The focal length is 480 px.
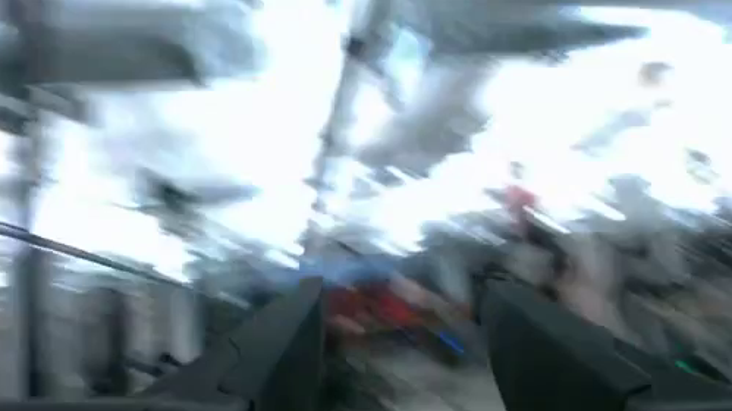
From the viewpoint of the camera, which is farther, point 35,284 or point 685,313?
point 685,313

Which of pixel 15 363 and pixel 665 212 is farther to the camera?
pixel 665 212

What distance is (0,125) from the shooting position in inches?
100.26

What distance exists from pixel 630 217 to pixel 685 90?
0.970 metres

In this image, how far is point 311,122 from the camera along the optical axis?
113.92 inches

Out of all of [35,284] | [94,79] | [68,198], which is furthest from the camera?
[68,198]

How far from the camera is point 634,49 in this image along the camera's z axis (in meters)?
2.639

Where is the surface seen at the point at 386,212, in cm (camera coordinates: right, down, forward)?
(15.8, 5.1, 368.2)

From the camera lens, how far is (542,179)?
357.6 centimetres

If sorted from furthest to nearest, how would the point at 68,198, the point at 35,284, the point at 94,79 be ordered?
the point at 68,198, the point at 35,284, the point at 94,79

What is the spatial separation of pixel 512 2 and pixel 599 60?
2.426 feet

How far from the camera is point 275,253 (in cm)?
372.1

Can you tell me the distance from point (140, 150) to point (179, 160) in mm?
238

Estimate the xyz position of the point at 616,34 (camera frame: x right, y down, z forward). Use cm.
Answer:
(135.1, -92.0, 255.0)

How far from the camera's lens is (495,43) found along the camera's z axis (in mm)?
2512

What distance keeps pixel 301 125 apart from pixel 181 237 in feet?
4.297

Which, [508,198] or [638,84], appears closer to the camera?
[638,84]

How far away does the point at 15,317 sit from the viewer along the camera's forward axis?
8.748 feet

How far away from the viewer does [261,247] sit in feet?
12.041

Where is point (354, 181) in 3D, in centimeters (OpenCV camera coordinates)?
(-8.3, -17.2, 339.9)

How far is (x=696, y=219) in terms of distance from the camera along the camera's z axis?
3.397 m

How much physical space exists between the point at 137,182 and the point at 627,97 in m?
3.199

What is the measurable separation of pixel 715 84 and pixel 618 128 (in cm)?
58.1
